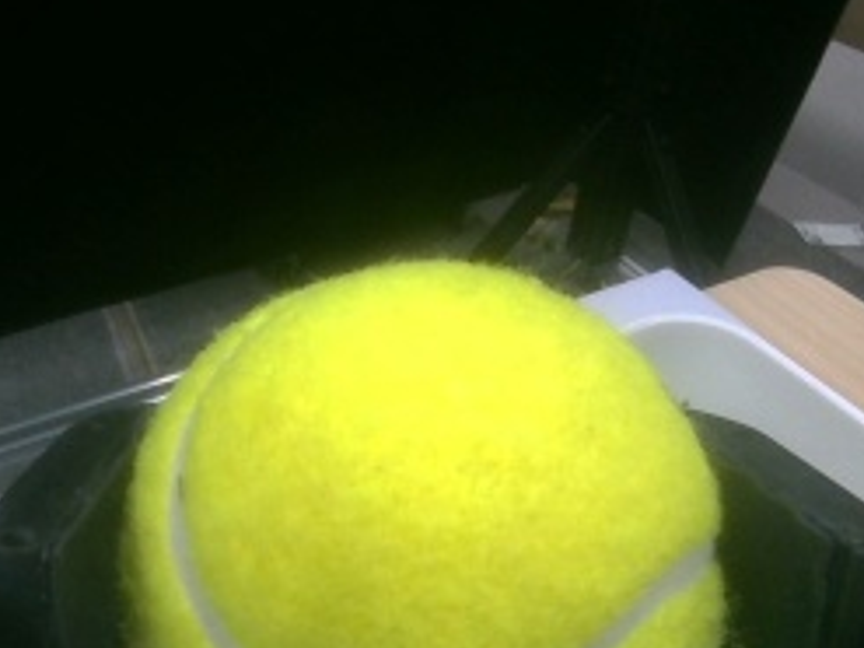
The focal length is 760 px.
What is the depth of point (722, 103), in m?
1.136
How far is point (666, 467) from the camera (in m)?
0.077
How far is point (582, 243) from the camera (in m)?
1.467
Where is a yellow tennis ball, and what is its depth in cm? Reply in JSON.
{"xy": [432, 544], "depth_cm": 6.7}
